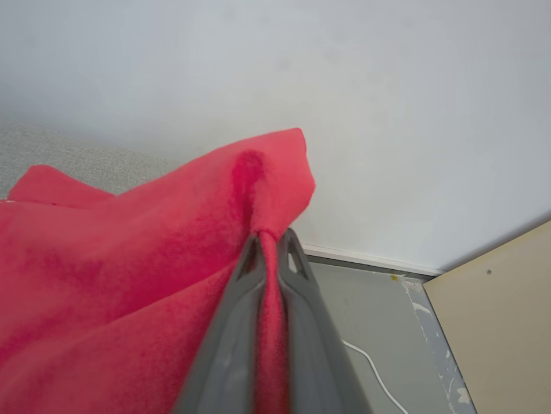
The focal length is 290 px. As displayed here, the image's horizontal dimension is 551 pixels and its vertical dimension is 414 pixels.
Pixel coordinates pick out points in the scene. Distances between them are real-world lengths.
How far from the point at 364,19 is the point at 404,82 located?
0.10 metres

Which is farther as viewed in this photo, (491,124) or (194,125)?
(491,124)

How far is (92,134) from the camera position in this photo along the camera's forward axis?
1.203 ft

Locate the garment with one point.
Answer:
(85, 277)

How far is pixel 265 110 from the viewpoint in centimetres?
37.4

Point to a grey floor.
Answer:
[369,306]

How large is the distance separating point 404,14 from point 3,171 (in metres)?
0.39

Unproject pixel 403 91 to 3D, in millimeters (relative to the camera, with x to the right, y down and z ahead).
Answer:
(167, -150, 376)

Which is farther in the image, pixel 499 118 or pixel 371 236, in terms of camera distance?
pixel 371 236

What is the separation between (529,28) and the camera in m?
0.33

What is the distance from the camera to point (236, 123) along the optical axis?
38.1 centimetres

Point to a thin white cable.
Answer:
(373, 365)

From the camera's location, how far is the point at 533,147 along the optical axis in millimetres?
477

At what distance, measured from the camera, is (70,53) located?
0.30 meters

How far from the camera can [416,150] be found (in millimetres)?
451

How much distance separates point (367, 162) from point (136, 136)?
0.34 meters

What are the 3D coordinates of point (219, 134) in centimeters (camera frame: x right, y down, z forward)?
(-7.5, -9.7, 38.9)

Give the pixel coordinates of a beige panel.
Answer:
[549, 300]

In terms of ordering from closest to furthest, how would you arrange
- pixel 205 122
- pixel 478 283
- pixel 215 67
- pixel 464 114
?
pixel 215 67
pixel 205 122
pixel 464 114
pixel 478 283

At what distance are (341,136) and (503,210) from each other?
0.48m

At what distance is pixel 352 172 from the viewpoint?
0.47 m
